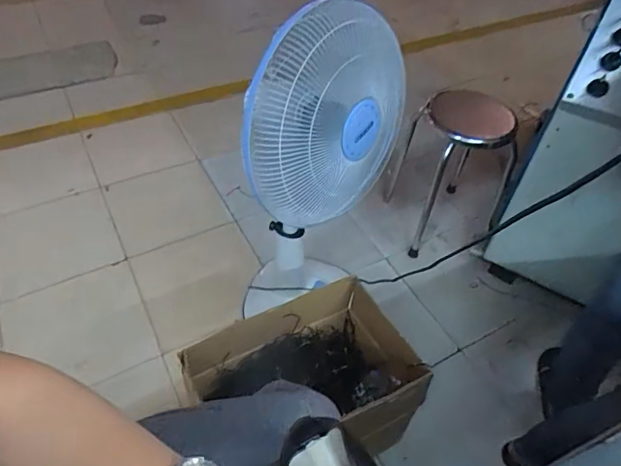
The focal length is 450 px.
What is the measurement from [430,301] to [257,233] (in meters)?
0.675

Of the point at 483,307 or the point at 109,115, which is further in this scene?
the point at 109,115

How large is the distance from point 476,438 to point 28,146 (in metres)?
2.096

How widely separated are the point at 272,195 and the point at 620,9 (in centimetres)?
88.5

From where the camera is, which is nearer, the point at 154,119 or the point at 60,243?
the point at 60,243

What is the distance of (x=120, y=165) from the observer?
193.9cm

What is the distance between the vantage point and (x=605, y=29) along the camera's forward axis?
1020 mm

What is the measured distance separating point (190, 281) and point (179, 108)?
119.3 centimetres

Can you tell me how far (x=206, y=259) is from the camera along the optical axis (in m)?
1.633

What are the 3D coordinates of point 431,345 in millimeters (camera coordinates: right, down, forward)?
(385, 358, 1436)

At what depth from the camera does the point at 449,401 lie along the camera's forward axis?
1.355 meters

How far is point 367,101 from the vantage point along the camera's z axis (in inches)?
32.54

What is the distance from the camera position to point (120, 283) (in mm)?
1566

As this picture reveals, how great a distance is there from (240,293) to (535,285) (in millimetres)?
997

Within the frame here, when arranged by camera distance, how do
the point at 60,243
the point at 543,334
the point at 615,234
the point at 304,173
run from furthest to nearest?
1. the point at 60,243
2. the point at 543,334
3. the point at 615,234
4. the point at 304,173

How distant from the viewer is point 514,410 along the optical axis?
128.7 cm

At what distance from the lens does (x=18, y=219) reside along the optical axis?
5.554ft

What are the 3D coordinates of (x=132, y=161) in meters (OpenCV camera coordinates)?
(-0.771, -0.308, 1.961)

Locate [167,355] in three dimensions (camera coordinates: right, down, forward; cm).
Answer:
(-42.6, 36.6, 134.9)

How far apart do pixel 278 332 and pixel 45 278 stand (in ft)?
3.118

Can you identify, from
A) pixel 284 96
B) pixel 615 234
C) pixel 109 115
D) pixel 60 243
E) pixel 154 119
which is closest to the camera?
pixel 284 96

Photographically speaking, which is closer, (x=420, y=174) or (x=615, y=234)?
(x=615, y=234)

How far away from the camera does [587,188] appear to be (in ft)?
3.942
